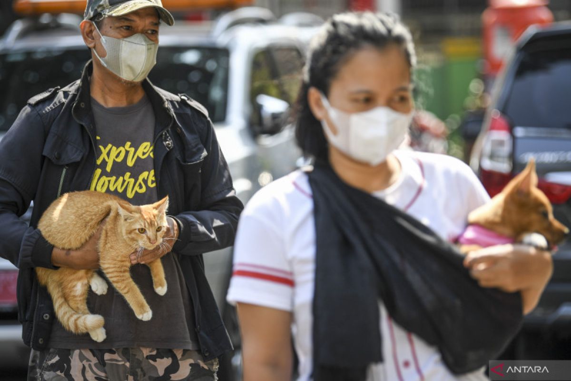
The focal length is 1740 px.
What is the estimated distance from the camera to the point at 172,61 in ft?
37.0

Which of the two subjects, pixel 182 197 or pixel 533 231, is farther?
pixel 182 197

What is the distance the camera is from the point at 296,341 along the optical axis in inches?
165

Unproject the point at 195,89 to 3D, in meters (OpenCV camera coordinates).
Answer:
(-0.56, -0.63, 10.81)

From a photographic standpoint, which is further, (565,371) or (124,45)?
(565,371)

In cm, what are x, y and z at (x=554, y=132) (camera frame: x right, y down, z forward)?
(156, -34, 1014)

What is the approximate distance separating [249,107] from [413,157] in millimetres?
6196

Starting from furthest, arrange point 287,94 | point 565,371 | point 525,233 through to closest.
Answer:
point 287,94 > point 565,371 > point 525,233

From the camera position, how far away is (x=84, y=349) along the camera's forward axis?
5.56m

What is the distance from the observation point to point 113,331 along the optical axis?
555 cm

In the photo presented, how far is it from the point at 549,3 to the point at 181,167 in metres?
27.0

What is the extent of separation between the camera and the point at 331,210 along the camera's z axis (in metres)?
4.10

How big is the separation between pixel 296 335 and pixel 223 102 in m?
6.56

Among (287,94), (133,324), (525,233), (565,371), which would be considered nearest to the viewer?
(525,233)

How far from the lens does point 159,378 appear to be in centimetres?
568

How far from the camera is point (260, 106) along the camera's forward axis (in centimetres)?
1064

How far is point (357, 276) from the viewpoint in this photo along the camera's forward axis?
397 centimetres

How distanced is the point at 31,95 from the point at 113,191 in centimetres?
562

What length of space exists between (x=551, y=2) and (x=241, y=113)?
894 inches

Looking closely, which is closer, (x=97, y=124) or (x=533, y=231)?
(x=533, y=231)

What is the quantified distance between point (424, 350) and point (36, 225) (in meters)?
1.99

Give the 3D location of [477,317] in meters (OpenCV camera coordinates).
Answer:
(0.44, 0.30, 4.04)

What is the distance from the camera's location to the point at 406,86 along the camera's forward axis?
4254 mm
